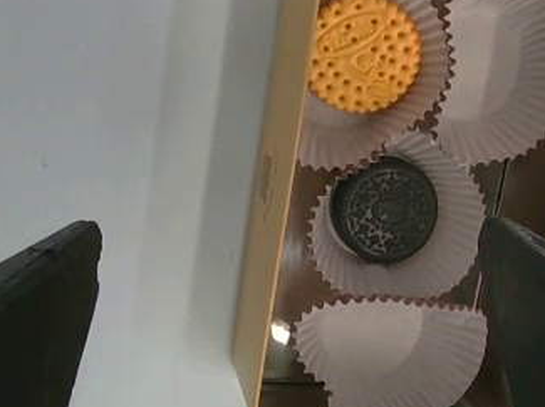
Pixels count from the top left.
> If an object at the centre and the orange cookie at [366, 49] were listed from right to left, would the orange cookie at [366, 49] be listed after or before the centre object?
Before.
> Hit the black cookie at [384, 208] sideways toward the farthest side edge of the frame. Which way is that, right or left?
Left.
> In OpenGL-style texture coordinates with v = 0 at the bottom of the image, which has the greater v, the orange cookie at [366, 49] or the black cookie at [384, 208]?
The orange cookie.
